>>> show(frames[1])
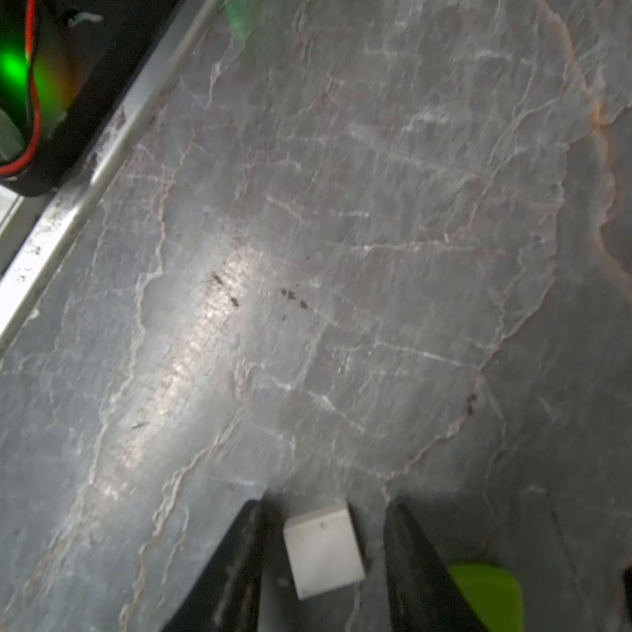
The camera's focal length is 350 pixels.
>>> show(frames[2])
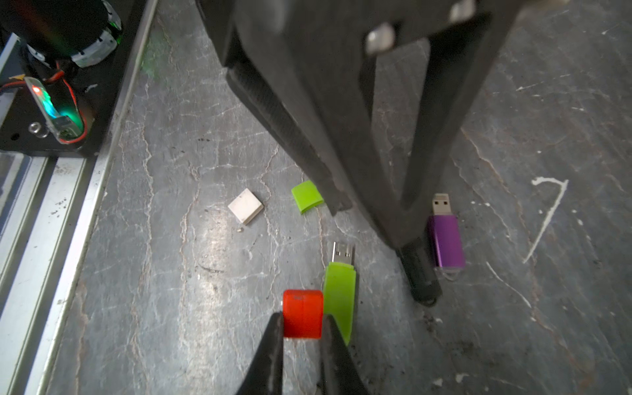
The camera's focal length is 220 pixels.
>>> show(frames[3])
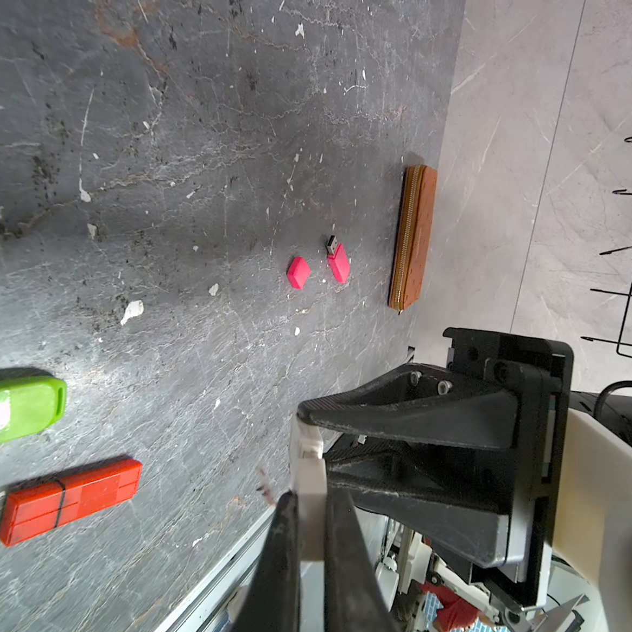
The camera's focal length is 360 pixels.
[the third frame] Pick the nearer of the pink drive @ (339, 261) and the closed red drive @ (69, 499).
Looking at the pink drive @ (339, 261) and the closed red drive @ (69, 499), what sits nearer the lens is the closed red drive.
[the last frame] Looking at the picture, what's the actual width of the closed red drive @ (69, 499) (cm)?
The breadth of the closed red drive @ (69, 499) is about 1.9 cm.
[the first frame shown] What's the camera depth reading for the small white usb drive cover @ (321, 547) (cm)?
The depth of the small white usb drive cover @ (321, 547) is 9.4 cm.
